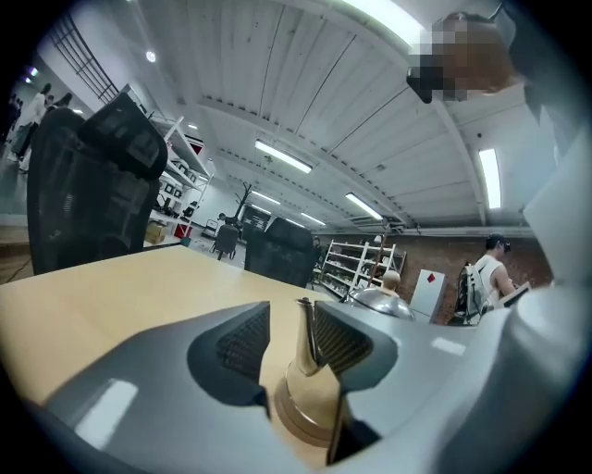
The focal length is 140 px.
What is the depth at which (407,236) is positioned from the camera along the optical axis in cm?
296.1

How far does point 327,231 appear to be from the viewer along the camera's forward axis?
476.2 cm

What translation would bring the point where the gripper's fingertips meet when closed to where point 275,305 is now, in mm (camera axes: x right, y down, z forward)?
(-75, 179, 334)

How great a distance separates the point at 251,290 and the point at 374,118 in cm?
199.3

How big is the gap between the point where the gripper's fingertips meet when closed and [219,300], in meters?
0.328

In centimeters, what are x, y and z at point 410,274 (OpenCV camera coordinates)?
(263.1, 85.3, 262.6)

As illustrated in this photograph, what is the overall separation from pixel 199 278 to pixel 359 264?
3.775m

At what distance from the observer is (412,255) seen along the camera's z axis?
8.947 feet

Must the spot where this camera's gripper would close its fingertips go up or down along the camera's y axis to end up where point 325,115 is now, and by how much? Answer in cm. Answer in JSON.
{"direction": "up", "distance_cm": 158.3}

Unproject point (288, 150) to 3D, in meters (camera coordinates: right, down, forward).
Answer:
(-0.131, -1.633, 2.387)

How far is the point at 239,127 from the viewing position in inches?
82.21

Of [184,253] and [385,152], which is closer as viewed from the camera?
[184,253]

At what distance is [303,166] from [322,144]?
1.493 ft

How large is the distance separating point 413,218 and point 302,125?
3.065 m

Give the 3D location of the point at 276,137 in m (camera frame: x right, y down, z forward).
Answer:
(-0.296, -1.558, 1.909)

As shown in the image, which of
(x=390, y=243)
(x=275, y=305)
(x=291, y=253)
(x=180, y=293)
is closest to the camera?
(x=180, y=293)

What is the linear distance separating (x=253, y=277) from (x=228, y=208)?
4.281 m

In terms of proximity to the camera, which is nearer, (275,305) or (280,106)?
(275,305)

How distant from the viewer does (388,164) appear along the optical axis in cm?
173.2

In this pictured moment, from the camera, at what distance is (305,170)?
229.4 cm

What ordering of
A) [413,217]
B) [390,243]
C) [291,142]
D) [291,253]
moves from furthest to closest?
1. [390,243]
2. [413,217]
3. [291,142]
4. [291,253]

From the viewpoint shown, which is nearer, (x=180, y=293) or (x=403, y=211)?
(x=180, y=293)

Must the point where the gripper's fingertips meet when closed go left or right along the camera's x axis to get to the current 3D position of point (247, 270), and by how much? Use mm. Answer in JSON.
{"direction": "left", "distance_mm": 257}

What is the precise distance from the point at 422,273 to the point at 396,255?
98.5cm

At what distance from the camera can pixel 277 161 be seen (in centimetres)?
289.1

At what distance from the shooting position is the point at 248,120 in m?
1.703

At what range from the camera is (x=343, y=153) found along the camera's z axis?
1.950 m
